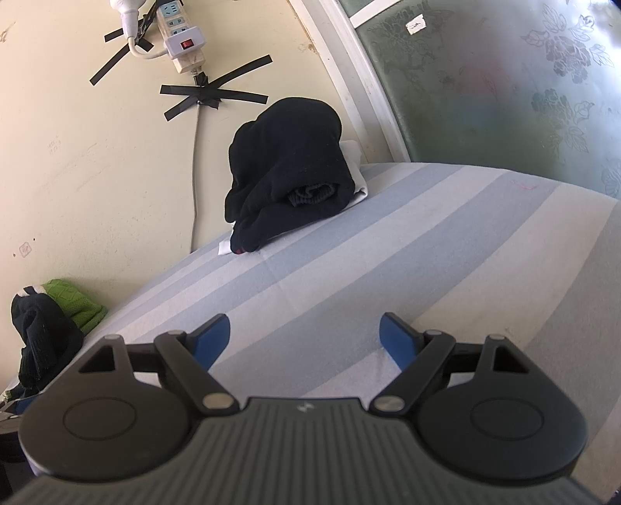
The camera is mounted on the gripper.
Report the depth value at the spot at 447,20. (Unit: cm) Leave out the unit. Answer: 22.8
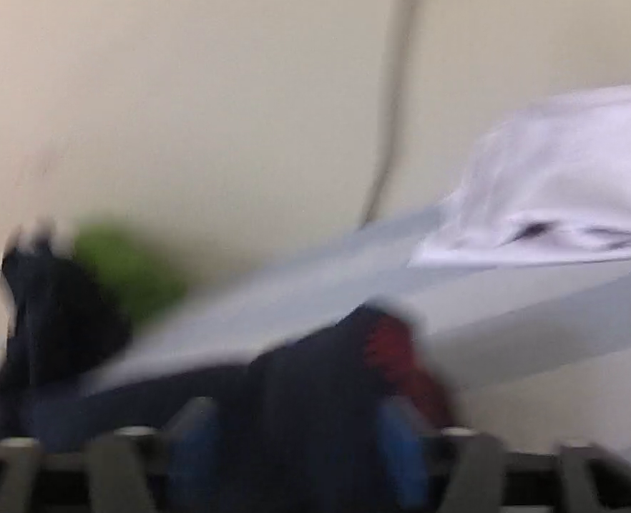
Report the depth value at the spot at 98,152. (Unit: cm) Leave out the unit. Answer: 50.5
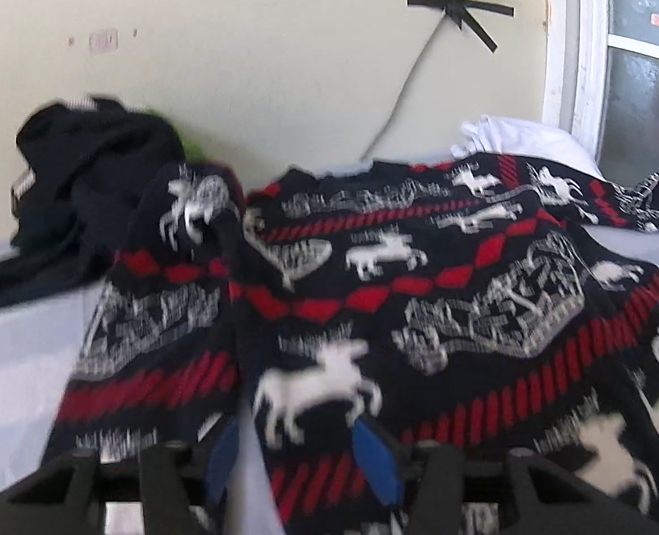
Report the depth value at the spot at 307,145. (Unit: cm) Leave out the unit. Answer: 54.8
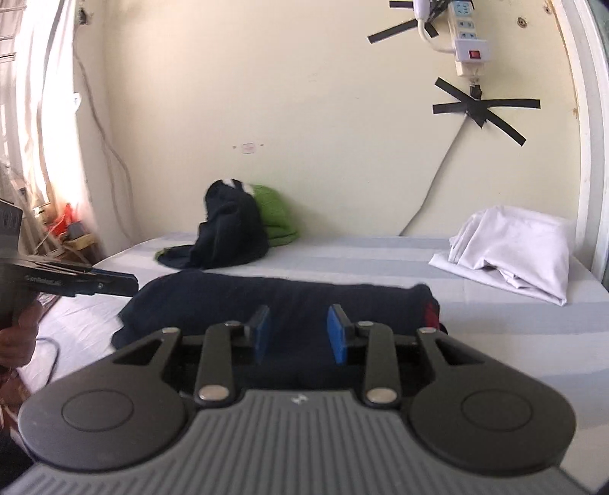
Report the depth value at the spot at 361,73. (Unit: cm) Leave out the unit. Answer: 41.7
